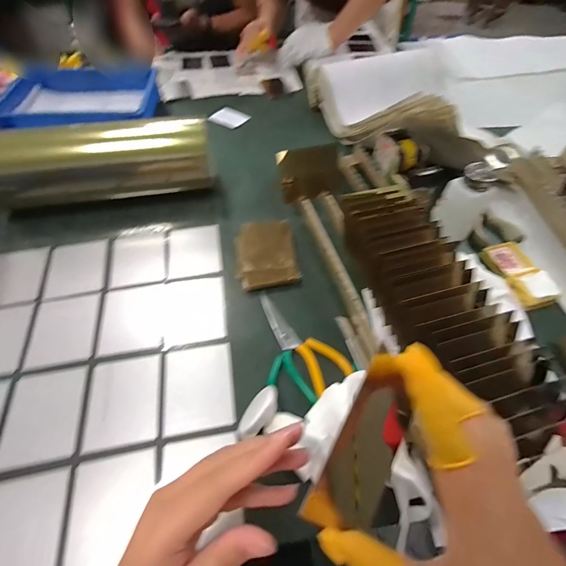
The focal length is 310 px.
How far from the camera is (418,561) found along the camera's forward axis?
0.155 meters

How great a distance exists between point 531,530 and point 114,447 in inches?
14.27

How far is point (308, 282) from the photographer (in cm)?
49.0

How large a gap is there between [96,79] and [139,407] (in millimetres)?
813

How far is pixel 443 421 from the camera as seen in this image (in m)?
0.150

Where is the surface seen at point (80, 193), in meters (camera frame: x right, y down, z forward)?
(-0.351, -0.155, 0.534)

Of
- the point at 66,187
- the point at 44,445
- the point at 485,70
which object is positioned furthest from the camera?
the point at 485,70

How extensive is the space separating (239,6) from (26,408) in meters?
1.183

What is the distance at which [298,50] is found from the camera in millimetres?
793

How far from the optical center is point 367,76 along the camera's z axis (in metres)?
0.665

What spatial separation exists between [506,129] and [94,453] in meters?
0.918

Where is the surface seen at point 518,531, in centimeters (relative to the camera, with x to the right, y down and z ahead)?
(11.3, 11.9, 14.7)

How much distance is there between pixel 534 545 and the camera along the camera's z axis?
0.147 meters

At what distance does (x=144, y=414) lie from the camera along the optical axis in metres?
0.357

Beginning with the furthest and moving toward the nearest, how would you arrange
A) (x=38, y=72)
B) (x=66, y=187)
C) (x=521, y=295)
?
(x=38, y=72) → (x=66, y=187) → (x=521, y=295)

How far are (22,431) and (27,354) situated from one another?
96 mm

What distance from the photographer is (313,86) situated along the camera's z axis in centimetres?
69.9

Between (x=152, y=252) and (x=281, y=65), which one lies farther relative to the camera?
(x=281, y=65)

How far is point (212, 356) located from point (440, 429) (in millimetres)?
299

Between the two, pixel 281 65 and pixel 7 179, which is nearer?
pixel 7 179

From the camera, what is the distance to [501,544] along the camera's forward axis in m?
0.144

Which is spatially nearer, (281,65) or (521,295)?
(521,295)

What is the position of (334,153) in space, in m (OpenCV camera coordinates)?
(0.081, -0.201, 0.479)
